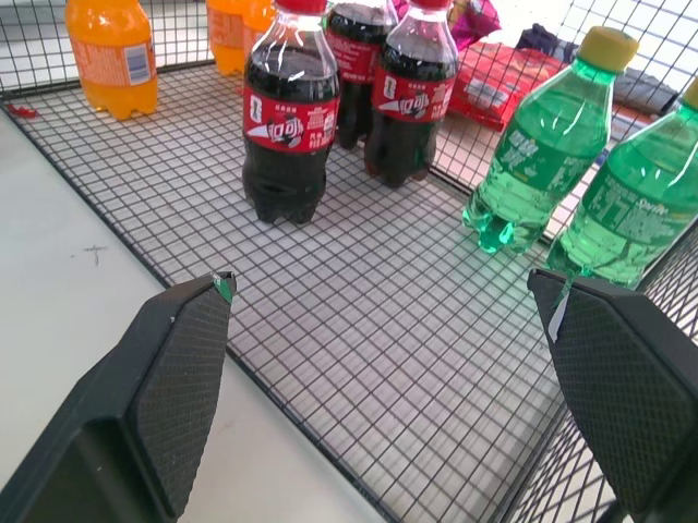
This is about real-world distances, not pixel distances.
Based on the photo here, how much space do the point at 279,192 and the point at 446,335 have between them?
0.147 meters

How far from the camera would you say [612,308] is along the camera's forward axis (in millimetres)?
72

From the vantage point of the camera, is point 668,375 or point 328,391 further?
point 328,391

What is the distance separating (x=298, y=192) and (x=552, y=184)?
171 mm

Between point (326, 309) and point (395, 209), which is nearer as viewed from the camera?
point (326, 309)

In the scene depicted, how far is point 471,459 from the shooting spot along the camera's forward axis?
8.78 inches

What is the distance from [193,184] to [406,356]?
215 mm

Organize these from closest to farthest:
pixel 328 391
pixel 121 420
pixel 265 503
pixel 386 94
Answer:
pixel 121 420 → pixel 265 503 → pixel 328 391 → pixel 386 94

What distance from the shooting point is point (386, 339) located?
0.878 feet

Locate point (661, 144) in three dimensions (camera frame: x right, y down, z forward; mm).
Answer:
(180, -66, 242)

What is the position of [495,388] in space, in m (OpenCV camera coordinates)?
(0.090, 0.077, 0.256)

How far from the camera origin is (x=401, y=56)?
1.002 feet

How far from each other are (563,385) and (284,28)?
0.797 feet

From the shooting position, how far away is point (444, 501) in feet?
0.673

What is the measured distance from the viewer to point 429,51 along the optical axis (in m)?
0.305

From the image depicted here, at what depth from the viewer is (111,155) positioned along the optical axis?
35.3 cm

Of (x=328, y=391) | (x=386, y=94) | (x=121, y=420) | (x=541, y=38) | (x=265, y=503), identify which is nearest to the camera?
(x=121, y=420)

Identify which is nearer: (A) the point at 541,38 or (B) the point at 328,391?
(B) the point at 328,391

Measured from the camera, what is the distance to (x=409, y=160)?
0.356m

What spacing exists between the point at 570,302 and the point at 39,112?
456 mm

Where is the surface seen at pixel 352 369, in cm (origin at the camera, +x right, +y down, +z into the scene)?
(0.5, 6.3, 24.8)

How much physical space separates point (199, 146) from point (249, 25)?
0.133 metres

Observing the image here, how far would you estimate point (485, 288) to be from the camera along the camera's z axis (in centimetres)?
31.7
